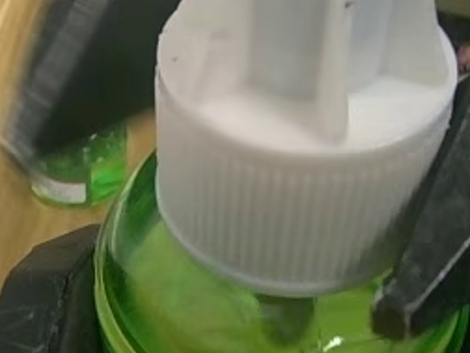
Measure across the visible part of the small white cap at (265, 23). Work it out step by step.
Physical span ≈ 2.1 cm
Edge pixels: (168, 23), (437, 23)
Apparent span = 437 − 168 = 269 px
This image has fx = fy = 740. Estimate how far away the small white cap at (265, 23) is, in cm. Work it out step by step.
Distance = focal length × physical span / apparent span = 740 × 2.1 / 269 = 5.8 cm
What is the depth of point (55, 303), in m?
0.071
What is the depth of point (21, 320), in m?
0.070
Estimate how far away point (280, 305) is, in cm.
6.4
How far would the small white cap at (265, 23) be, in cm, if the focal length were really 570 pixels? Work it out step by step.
Distance = focal length × physical span / apparent span = 570 × 2.1 / 269 = 4.4 cm
